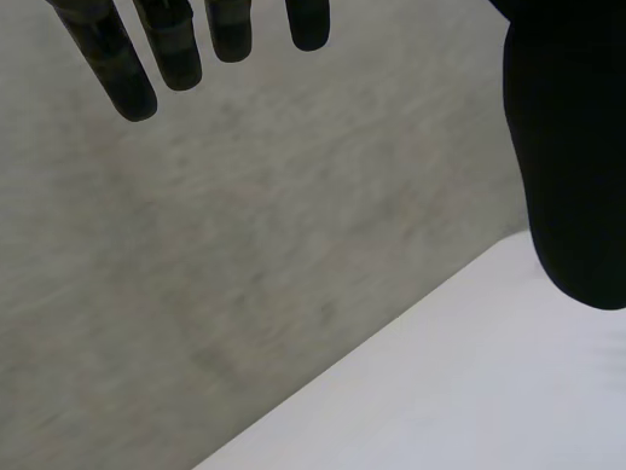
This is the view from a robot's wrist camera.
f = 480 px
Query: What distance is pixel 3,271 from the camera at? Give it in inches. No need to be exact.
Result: 21
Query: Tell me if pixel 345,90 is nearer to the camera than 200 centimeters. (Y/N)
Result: Y
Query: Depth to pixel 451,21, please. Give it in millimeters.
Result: 929
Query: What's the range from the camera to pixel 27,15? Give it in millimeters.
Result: 560
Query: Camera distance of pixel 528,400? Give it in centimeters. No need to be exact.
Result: 41
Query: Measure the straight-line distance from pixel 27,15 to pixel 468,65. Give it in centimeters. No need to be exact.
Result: 76
